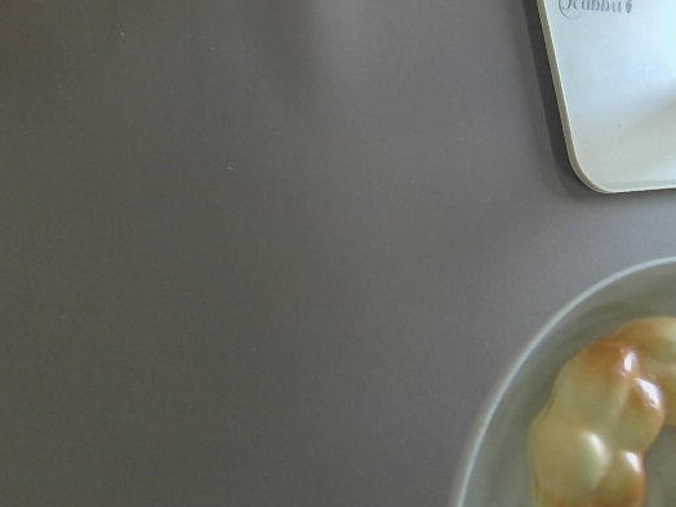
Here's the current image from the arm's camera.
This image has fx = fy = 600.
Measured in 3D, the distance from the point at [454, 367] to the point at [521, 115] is twenty centimetres.
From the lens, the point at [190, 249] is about thirty-six centimetres away.
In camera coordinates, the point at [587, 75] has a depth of forty-nine centimetres.
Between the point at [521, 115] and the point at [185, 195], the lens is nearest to the point at [185, 195].
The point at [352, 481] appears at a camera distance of thirty-seven centimetres.
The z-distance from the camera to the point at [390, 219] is forty-one centimetres.
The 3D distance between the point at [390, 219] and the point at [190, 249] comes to fourteen centimetres.
